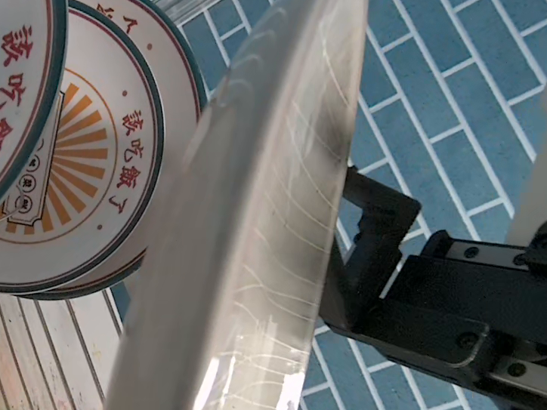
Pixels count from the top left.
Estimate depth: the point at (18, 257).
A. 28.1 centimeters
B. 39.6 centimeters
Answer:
A. 28.1 centimeters
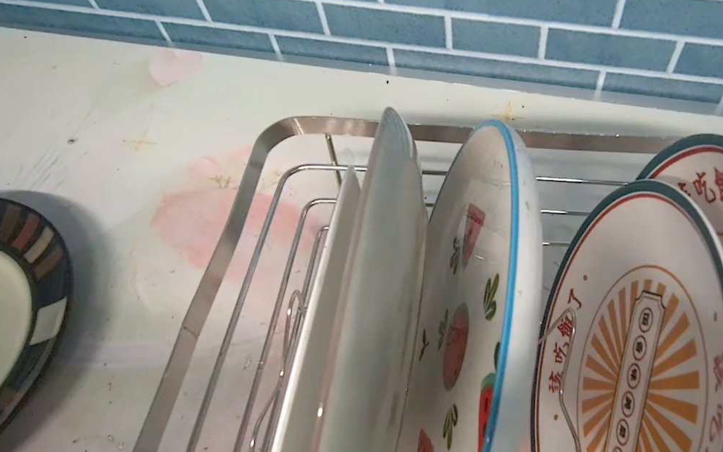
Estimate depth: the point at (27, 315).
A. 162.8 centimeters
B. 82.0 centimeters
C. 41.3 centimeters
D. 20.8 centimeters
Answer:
C. 41.3 centimeters
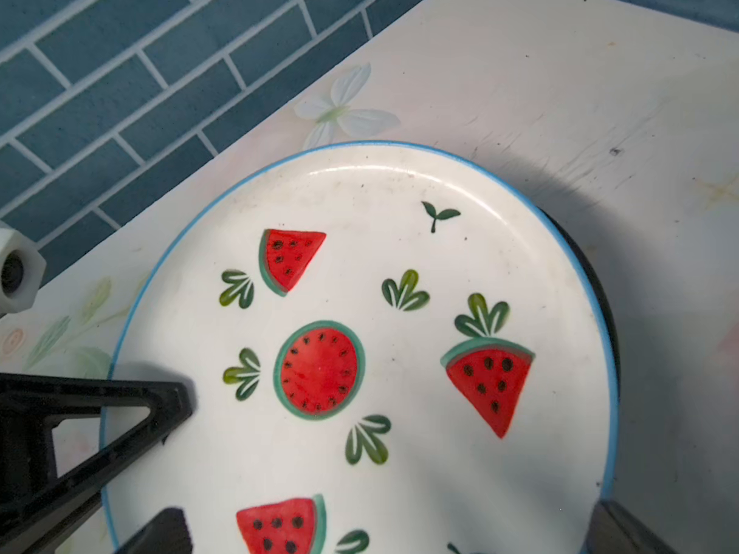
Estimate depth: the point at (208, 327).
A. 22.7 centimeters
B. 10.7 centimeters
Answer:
A. 22.7 centimeters
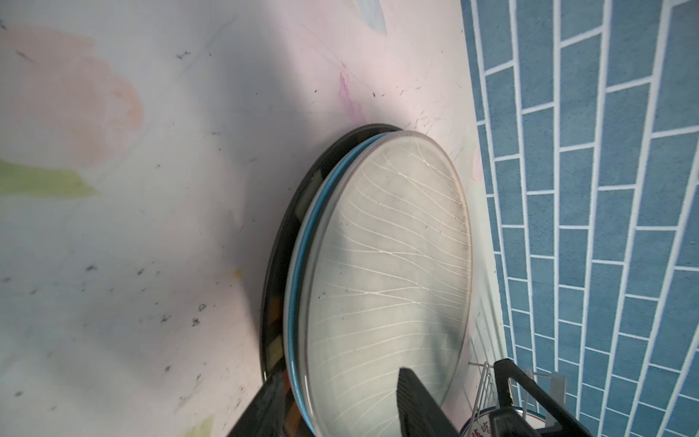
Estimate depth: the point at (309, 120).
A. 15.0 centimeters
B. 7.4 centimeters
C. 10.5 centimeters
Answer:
A. 15.0 centimeters
